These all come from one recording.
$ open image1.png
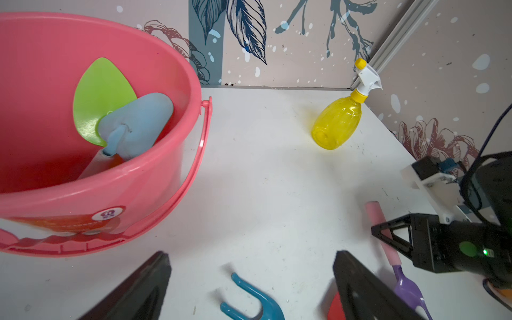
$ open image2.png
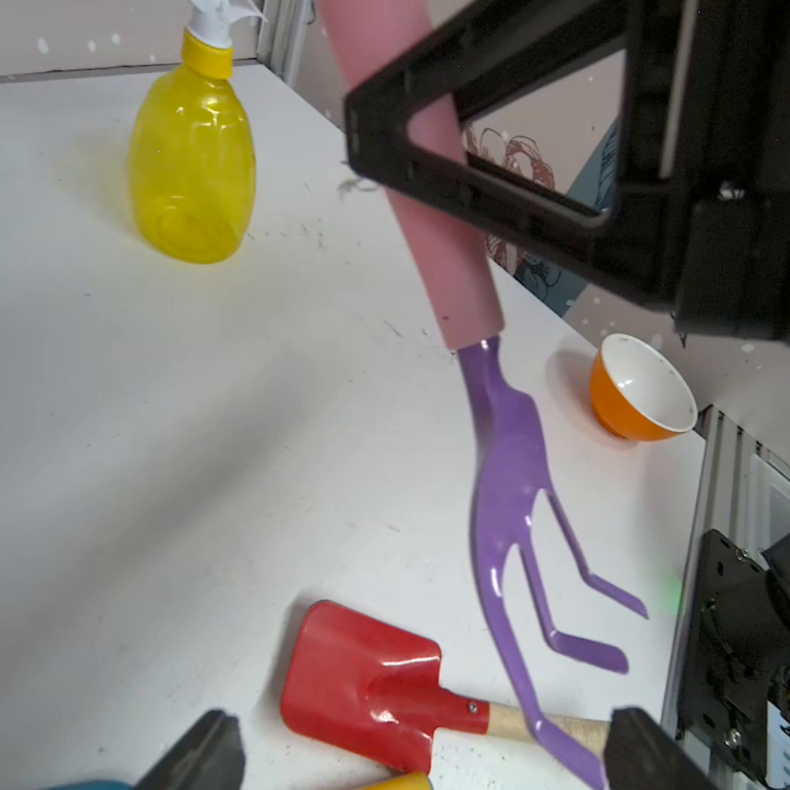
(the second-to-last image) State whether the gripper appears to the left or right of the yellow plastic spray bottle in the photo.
Left.

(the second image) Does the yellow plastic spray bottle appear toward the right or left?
Left.

